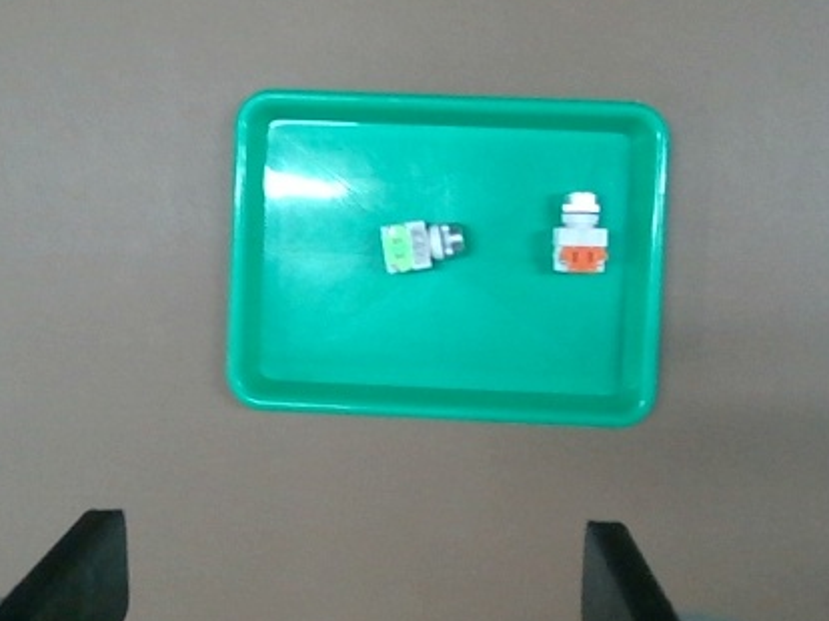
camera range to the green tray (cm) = 63.6
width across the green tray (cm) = 34.0
